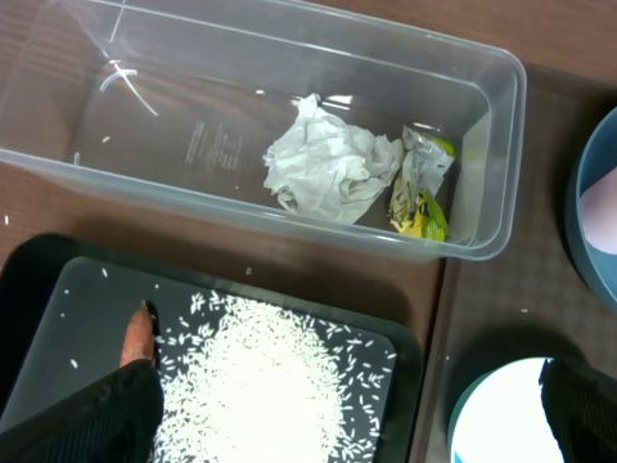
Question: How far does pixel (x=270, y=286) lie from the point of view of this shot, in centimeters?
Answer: Roughly 31.2cm.

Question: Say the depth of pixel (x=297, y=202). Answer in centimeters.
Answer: Roughly 25.7cm.

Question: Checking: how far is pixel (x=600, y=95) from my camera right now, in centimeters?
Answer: Roughly 33.9cm.

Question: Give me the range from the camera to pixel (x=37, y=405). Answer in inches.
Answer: Roughly 11.6in.

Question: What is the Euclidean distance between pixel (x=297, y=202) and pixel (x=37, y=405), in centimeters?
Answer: Roughly 22.3cm.

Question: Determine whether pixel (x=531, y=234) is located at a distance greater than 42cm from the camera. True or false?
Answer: False.

